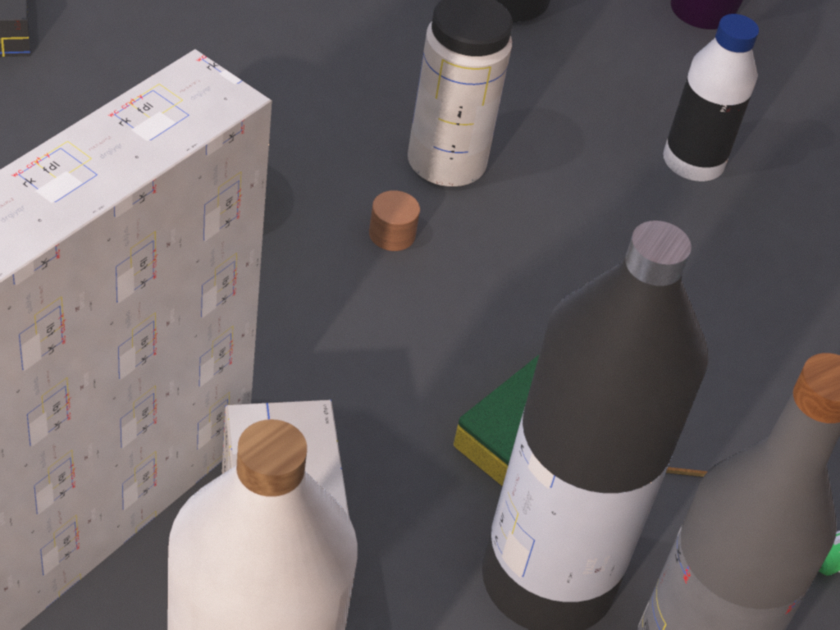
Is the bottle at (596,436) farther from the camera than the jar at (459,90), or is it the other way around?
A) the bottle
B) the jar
B
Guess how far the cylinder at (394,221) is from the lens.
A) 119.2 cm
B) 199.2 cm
A
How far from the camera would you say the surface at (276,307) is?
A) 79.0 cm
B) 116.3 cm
B
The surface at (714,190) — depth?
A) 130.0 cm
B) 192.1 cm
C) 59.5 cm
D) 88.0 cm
A
